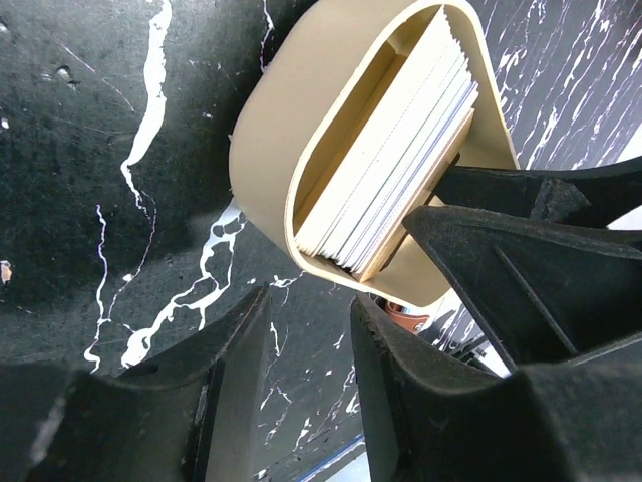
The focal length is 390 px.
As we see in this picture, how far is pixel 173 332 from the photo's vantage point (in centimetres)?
17.4

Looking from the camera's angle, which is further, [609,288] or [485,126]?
[485,126]

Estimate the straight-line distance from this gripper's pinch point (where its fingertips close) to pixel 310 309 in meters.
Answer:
0.10

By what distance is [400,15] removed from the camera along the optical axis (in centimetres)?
10.4

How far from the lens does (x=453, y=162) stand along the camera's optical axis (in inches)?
8.29

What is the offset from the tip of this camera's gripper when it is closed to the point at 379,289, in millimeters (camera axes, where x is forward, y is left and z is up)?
(39, -33, -3)

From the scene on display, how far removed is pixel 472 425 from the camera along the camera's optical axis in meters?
0.04

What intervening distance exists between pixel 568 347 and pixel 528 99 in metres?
0.21

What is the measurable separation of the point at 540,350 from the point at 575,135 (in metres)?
0.36

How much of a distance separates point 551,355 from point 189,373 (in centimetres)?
14.4

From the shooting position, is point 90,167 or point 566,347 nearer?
point 90,167

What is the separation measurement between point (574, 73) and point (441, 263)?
0.901 feet

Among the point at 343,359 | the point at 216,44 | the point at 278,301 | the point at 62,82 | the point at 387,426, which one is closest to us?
the point at 387,426

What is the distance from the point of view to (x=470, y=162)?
8.76 inches

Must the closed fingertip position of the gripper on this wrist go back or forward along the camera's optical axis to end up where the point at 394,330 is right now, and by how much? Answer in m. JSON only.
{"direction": "back", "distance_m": 0.050}

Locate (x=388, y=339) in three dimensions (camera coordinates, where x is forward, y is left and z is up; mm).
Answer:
(92, -18, -23)

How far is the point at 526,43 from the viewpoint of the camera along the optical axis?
24.6cm

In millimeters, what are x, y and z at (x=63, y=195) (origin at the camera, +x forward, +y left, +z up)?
(115, 73, 14)

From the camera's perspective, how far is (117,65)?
106mm

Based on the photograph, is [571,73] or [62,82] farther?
[571,73]

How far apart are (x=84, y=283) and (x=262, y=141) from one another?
0.08 m

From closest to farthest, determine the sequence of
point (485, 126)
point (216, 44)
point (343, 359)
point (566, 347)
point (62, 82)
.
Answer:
point (62, 82) < point (216, 44) < point (566, 347) < point (485, 126) < point (343, 359)

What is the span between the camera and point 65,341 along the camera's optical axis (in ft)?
0.46

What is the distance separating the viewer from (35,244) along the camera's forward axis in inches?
4.59

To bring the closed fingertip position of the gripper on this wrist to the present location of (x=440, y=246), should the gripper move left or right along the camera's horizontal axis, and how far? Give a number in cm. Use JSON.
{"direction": "right", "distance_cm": 5.4}

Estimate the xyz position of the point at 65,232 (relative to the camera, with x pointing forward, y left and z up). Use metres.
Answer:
(0.121, 0.077, 0.003)

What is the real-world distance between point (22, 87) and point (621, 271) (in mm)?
190
